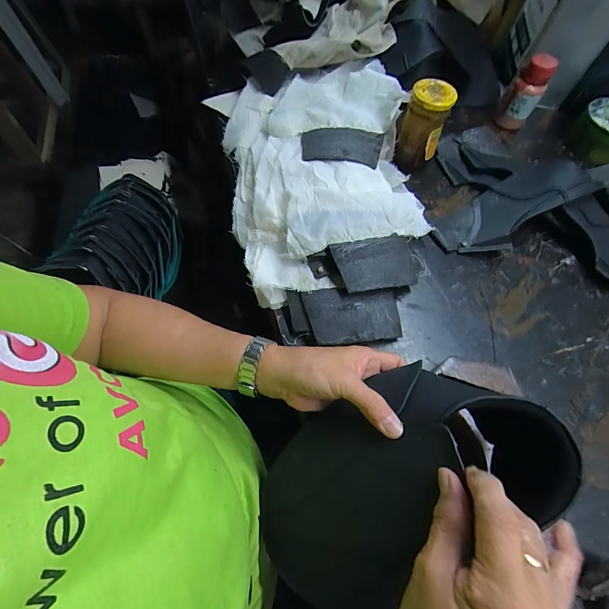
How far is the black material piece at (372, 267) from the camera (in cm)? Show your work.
Opposite edges: (338, 271), (412, 259)
Actual size ≈ 8.8 cm
Apparent size = √((412 − 338)² + (271 − 259)²) = 75 px
Focal length ≈ 320 px
Distance from the camera = focal length × actual size ÷ apparent size = 320 × 8.8 ÷ 75 = 37.5 cm
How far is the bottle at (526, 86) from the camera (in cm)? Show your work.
Opposite edges: (551, 55), (500, 128)
Actual size ≈ 14.1 cm
Apparent size = √((551 − 500)² + (128 − 55)²) = 89 px
Distance from the camera = focal length × actual size ÷ apparent size = 320 × 14.1 ÷ 89 = 50.7 cm
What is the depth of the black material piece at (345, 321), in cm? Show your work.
Opposite edges: (306, 317), (398, 311)
Actual size ≈ 10.5 cm
Apparent size = √((398 − 306)² + (317 − 311)²) = 92 px
Distance from the camera = focal length × actual size ÷ apparent size = 320 × 10.5 ÷ 92 = 36.5 cm
